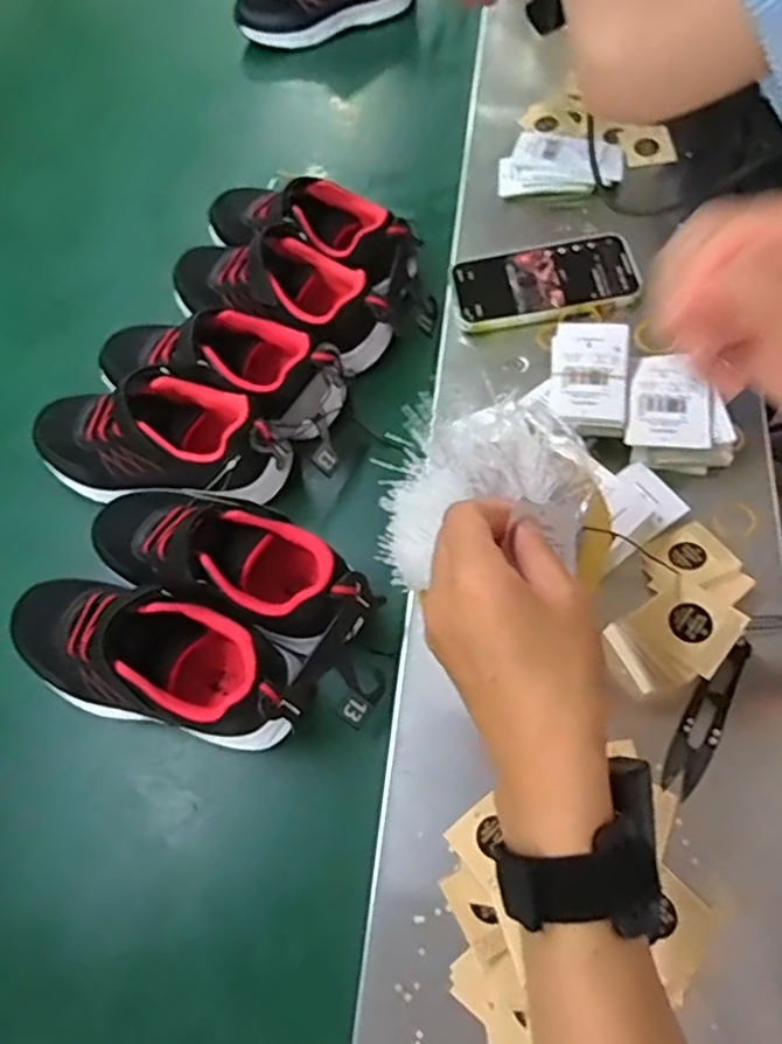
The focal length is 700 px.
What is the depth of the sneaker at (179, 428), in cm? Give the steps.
Edge pixels: (36, 449), (291, 449)
Actual size across the line of sight ≈ 19.8 cm
Size in the image = 291 - 36 = 255 px
Distance from the camera = focal length · actual size / size in the image = 700 · 19.8 / 255 = 54.4 cm
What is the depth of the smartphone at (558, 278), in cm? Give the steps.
Edge pixels: (454, 300), (636, 266)
Actual size across the line of sight ≈ 15.3 cm
Size in the image = √((636 - 454)² + (300 - 266)²) = 185 px
Distance from the camera = focal length · actual size / size in the image = 700 · 15.3 / 185 = 57.9 cm
